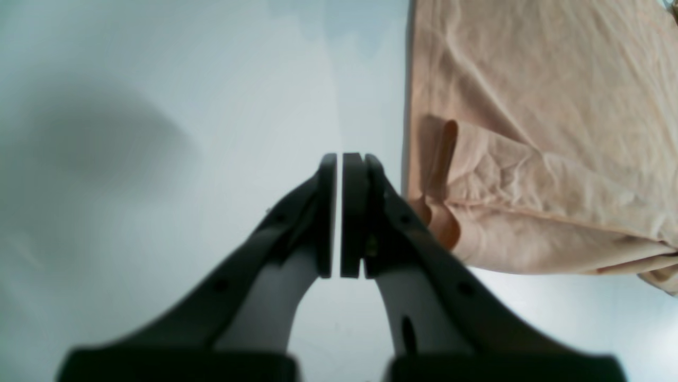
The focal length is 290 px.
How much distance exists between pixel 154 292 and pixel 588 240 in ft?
1.026

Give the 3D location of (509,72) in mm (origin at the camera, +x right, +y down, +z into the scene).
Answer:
(127, -93, 220)

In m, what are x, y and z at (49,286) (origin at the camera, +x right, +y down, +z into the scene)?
(-0.149, 0.047, 0.143)

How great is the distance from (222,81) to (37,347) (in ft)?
0.545

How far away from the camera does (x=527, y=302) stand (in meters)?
0.211

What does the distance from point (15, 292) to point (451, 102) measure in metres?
0.273

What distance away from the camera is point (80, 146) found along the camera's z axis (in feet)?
0.491

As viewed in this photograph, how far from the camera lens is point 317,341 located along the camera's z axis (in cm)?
16.9

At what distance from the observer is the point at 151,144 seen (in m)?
0.157

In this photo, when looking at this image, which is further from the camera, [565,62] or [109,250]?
[565,62]

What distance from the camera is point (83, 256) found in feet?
0.482

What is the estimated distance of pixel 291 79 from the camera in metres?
0.177

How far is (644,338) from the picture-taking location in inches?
9.65

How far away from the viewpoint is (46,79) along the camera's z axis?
14.7cm

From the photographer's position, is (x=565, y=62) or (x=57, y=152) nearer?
(x=57, y=152)

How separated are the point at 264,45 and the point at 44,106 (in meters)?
0.120

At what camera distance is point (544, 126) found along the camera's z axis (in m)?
0.227

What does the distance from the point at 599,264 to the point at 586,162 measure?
0.085 meters

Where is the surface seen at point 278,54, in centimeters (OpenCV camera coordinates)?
(-4.1, -8.5, 17.6)

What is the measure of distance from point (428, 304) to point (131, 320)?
0.526 feet

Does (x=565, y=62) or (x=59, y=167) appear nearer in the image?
(x=59, y=167)
